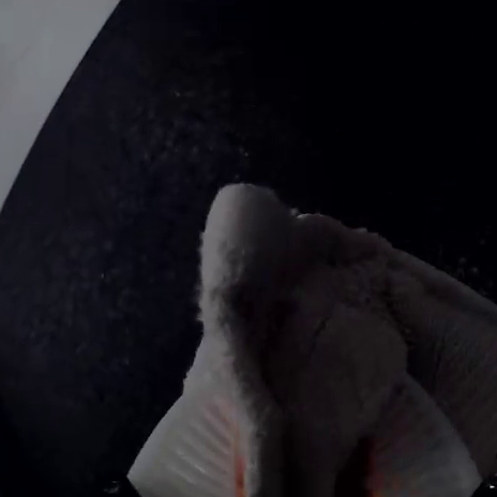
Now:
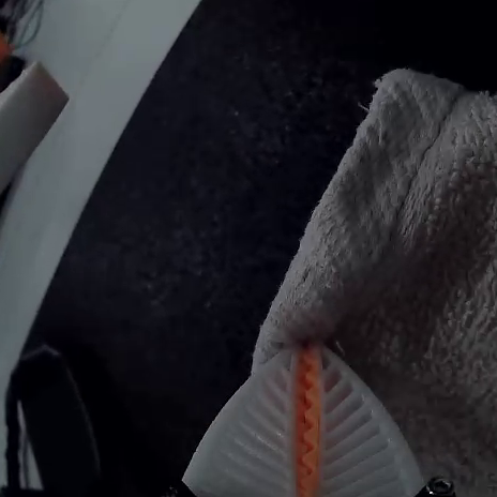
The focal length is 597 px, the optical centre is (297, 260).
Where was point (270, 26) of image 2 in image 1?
[131, 89]
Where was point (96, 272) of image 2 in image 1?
out of view
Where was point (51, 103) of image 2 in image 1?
out of view
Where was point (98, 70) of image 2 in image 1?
out of view
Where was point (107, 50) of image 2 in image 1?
[1, 104]
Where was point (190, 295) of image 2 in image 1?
[65, 342]
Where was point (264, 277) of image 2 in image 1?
[122, 328]
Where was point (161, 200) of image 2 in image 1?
[40, 255]
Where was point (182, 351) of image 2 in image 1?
[62, 393]
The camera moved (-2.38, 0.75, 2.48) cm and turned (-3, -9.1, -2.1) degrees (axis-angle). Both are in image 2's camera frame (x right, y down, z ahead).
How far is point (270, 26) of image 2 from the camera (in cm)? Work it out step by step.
In image 1: (131, 89)
Lens distortion: too large to triangulate
Estimated depth ≈ 27.1 cm
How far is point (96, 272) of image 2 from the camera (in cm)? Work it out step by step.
In image 1: out of view, so can't triangulate
Estimated depth ≈ 35.1 cm
